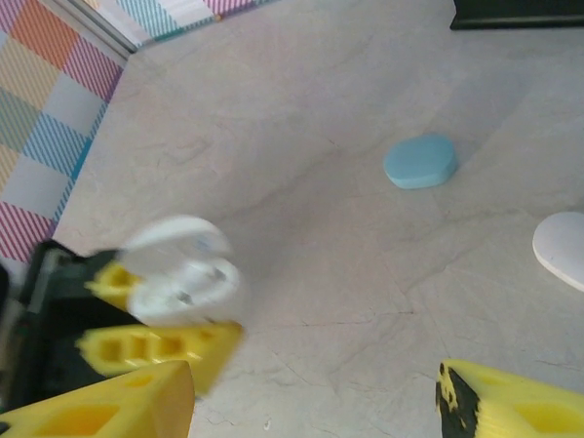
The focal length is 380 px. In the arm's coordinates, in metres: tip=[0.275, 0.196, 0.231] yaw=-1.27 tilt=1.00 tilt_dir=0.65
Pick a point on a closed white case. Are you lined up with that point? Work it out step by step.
Closed white case: pixel (583, 252)
Where the gripper would land if lowered vertically: (460, 407)
Gap right in the image: about 0.093 m
Gap up in the image: about 0.086 m
Image right, in the arm's axes = (cos(yaw), sin(yaw)) = (cos(-1.27), sin(-1.27)) = (0.296, -0.955)
Image up, in the arm's axes = (-sin(yaw), cos(yaw)) = (0.955, 0.296)
Move = gap right * image right + gap up * image up = 0.093 * (0.296, -0.955) + 0.086 * (0.955, 0.296) = (0.110, -0.063) m
New position = tip + move = (0.275, 0.196) + (0.110, -0.063) = (0.385, 0.133) m
Length of the move = sqrt(0.110^2 + (-0.063)^2) = 0.127 m
Lined up (within 0.02 m)? 0.127 >= 0.02, so no
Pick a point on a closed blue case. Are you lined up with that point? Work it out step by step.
Closed blue case: pixel (419, 161)
Where the gripper would land if lowered vertically: (460, 407)
Gap right in the image: about 0.004 m
Gap up in the image: about 0.188 m
Image right, in the arm's axes = (cos(yaw), sin(yaw)) = (cos(-1.27), sin(-1.27)) = (0.296, -0.955)
Image up, in the arm's axes = (-sin(yaw), cos(yaw)) = (0.955, 0.296)
Move = gap right * image right + gap up * image up = 0.004 * (0.296, -0.955) + 0.188 * (0.955, 0.296) = (0.181, 0.052) m
New position = tip + move = (0.275, 0.196) + (0.181, 0.052) = (0.456, 0.248) m
Length of the move = sqrt(0.181^2 + 0.052^2) = 0.188 m
Lined up (within 0.02 m)? 0.188 >= 0.02, so no
